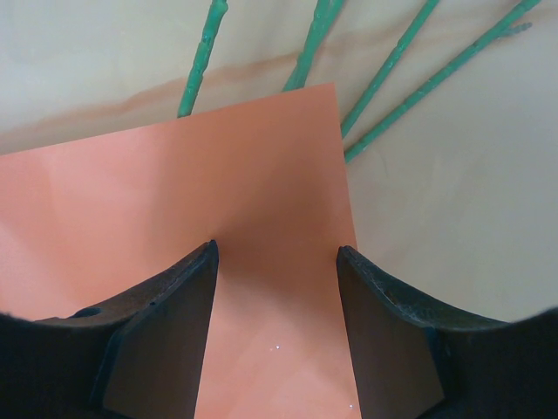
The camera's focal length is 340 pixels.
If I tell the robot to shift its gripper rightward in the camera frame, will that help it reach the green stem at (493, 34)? Yes
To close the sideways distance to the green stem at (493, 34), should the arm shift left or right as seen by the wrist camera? Right
